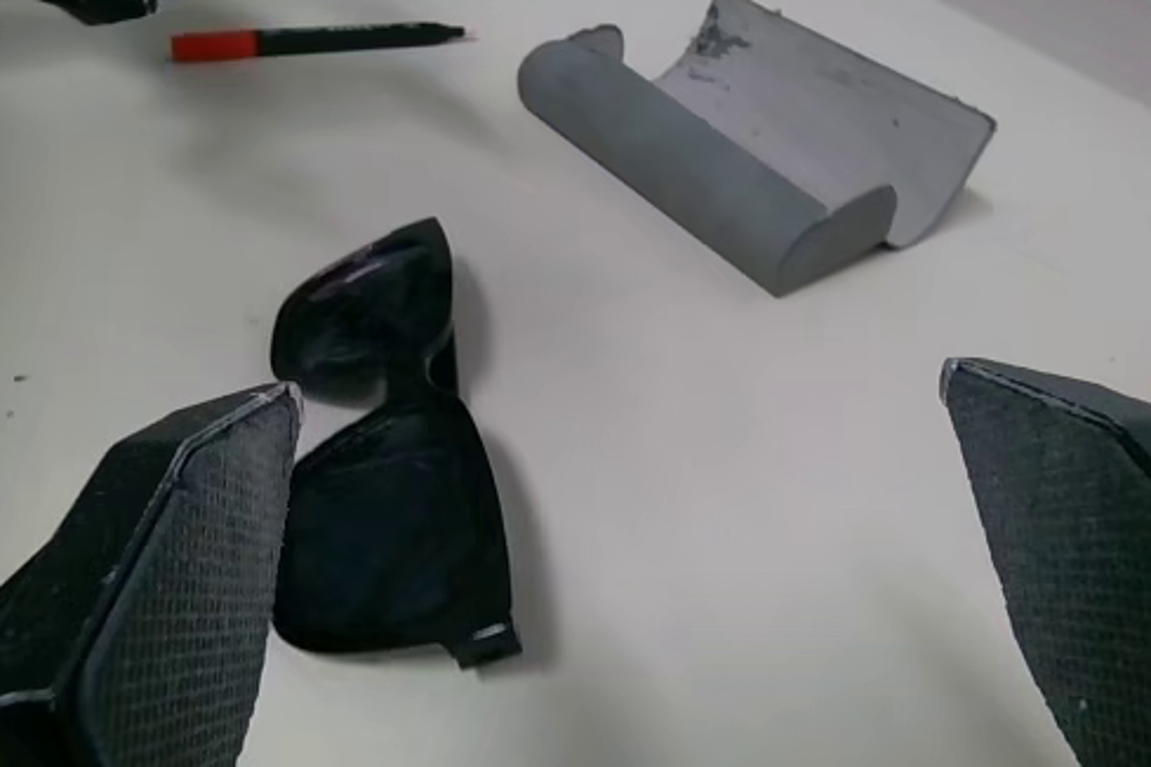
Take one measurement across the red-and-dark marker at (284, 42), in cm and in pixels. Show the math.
True span ≈ 13.1 cm
Edges: (170, 48), (461, 35)
Span in the image = √((461 − 170)² + (48 − 35)²) = 291 px
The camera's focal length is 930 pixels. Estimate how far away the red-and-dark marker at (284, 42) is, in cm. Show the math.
Distance from the camera = focal length × true span / span in the image = 930 × 13.1 / 291 = 41.9 cm
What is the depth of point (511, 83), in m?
0.413
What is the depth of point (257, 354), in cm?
25.9
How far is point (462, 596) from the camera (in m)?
0.186
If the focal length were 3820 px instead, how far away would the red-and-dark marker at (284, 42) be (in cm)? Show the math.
Distance from the camera = focal length × true span / span in the image = 3820 × 13.1 / 291 = 172.0 cm
